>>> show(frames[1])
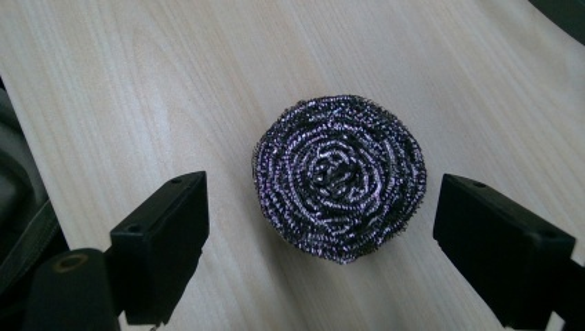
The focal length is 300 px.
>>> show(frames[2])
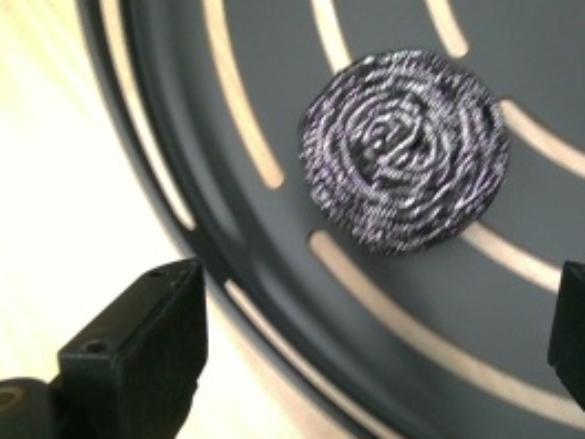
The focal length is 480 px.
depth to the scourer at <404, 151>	13.5 cm.
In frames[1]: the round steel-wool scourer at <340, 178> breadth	5.6 cm.
